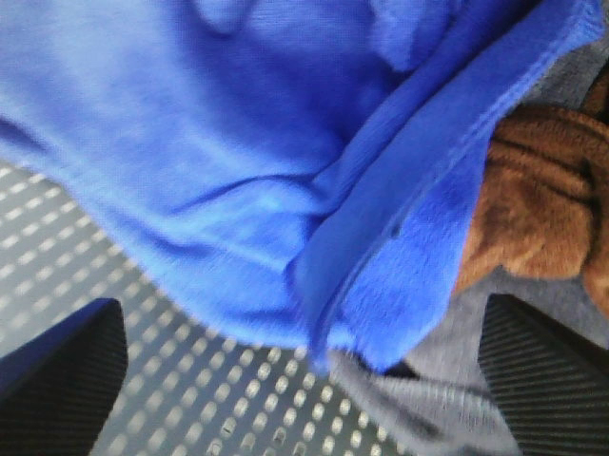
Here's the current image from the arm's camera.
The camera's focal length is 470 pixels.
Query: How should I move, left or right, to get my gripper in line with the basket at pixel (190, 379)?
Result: left
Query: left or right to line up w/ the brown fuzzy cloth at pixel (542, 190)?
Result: right
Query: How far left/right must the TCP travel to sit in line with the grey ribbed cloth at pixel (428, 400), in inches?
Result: 2.0 inches right
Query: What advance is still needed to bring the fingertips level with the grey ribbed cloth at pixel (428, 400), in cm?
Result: 5.0 centimetres
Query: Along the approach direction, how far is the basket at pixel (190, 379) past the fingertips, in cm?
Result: 6.3 centimetres
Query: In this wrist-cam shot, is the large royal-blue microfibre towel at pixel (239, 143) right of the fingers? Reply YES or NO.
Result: NO
